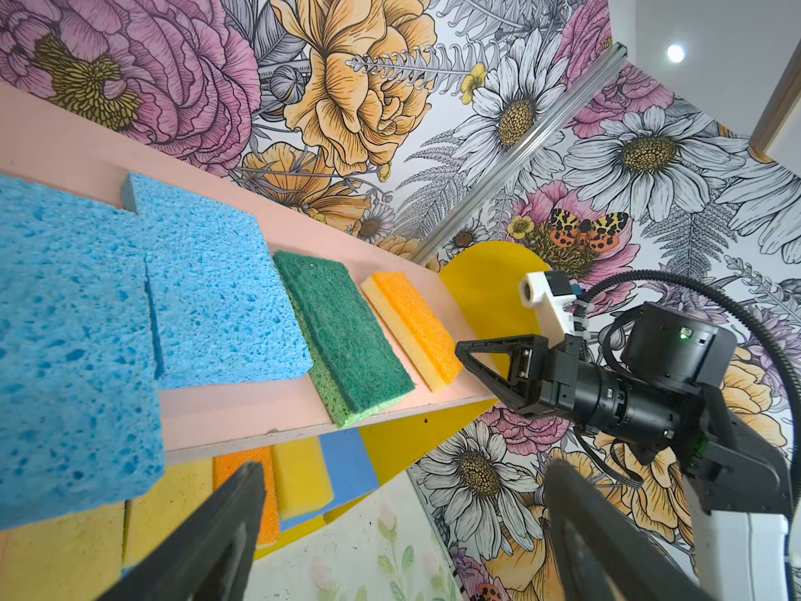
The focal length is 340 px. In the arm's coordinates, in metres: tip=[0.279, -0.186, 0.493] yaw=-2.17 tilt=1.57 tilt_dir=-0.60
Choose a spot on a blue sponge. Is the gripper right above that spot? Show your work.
Blue sponge: pixel (224, 318)
Spot straight below the gripper: (275, 581)
Gap right in the image ≈ -0.065 m
Gap up in the image ≈ 0.085 m
Image right, in the arm's axes = (cos(yaw), sin(yaw)) = (cos(-2.17), sin(-2.17)) = (-0.564, -0.826)
Image up, in the arm's axes = (-sin(yaw), cos(yaw)) = (0.826, -0.564)
Move = gap right × image right + gap up × image up = -0.065 × (-0.564, -0.826) + 0.085 × (0.826, -0.564) = (0.107, 0.006) m
Target = tip + move = (0.279, -0.186) + (0.107, 0.006) = (0.386, -0.180) m
Distance to move = √(0.107² + 0.006²) = 0.107 m
Lined up (within 0.02 m)? 0.107 ≥ 0.02, so no
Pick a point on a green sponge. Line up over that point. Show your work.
Green sponge: pixel (360, 378)
Spot straight below the gripper: (275, 581)
Gap right in the image ≈ 0.016 m
Gap up in the image ≈ 0.101 m
Image right, in the arm's axes = (cos(yaw), sin(yaw)) = (cos(-2.17), sin(-2.17)) = (-0.564, -0.826)
Image up, in the arm's axes = (-sin(yaw), cos(yaw)) = (0.826, -0.564)
Move = gap right × image right + gap up × image up = 0.016 × (-0.564, -0.826) + 0.101 × (0.826, -0.564) = (0.074, -0.070) m
Target = tip + move = (0.279, -0.186) + (0.074, -0.070) = (0.353, -0.256) m
Distance to move = √(0.074² + (-0.070)²) = 0.102 m
Lined up already (within 0.02 m)? 0.102 ≥ 0.02, so no
